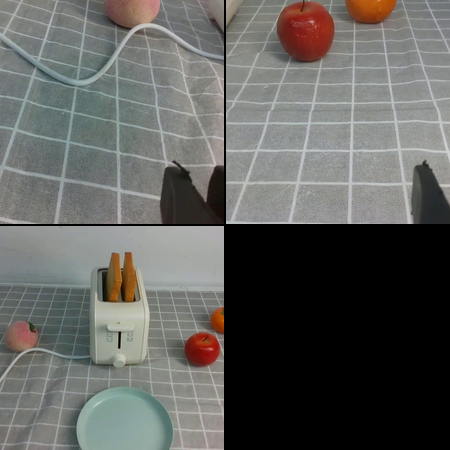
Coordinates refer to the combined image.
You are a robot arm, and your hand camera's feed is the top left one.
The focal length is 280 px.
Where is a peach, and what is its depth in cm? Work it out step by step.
Location: (131, 10)
Endpoints: (106, 13), (157, 13)
Apparent size = 157 − 106 = 51 px
True size ≈ 7.3 cm
Depth = focal length × true size / apparent size = 280 × 7.3 / 51 = 40.1 cm
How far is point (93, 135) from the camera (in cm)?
26.1
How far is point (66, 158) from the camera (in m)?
0.233
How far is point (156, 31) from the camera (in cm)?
43.4
